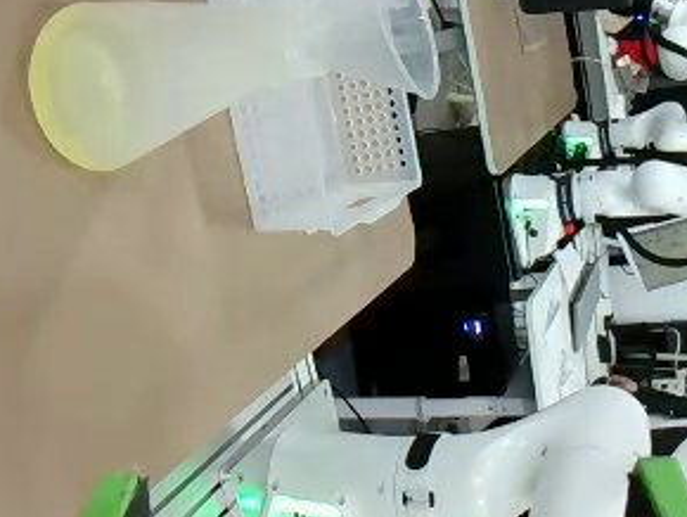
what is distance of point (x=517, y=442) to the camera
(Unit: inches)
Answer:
32.7 inches.
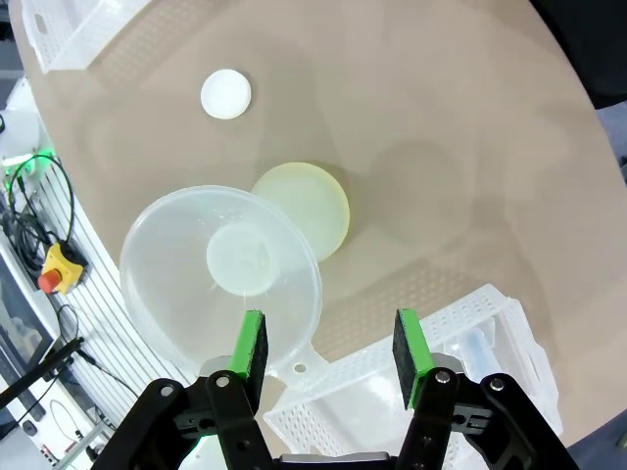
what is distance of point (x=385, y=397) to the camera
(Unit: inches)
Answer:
15.9 inches.
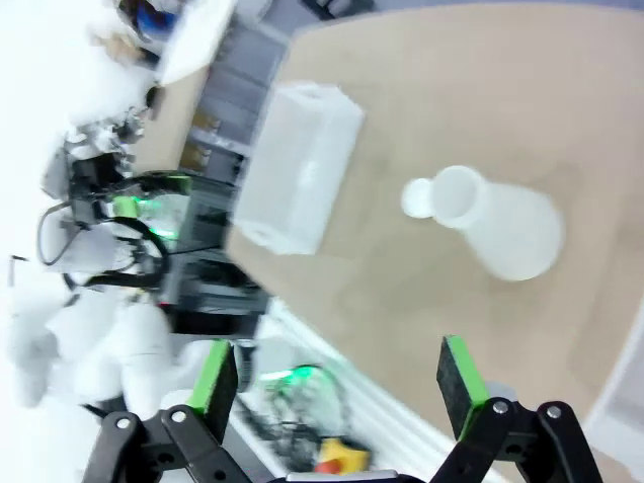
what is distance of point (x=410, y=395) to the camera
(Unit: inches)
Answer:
17.6 inches.
